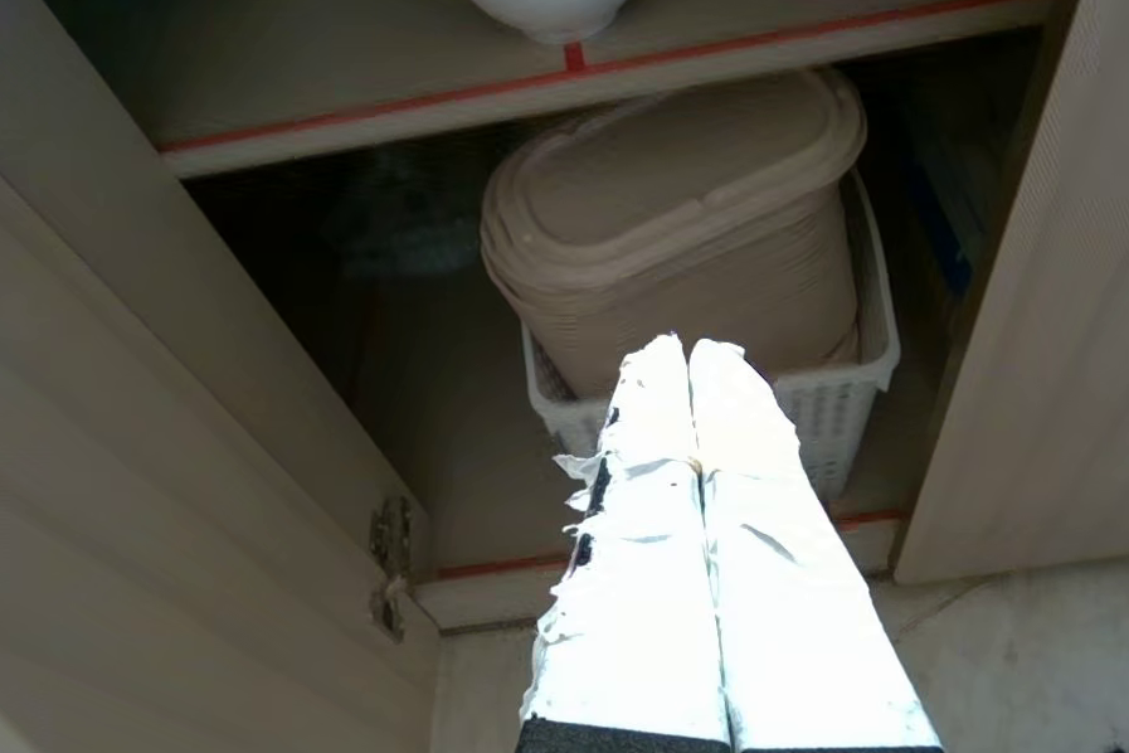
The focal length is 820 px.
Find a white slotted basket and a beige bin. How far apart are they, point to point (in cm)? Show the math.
White slotted basket: at (826, 394), depth ≈ 56.5 cm
Beige bin: at (663, 218), depth ≈ 48.0 cm
Difference across the image ≈ 15.4 cm
Depth difference = 56.5 − 48.0 = 8.5 cm
Distance = √(difference across the image² + depth difference²) = √(15.4² + 8.5²) = 17.6 cm
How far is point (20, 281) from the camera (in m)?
0.319
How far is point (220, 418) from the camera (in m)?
0.436
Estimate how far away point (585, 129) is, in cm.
51.6
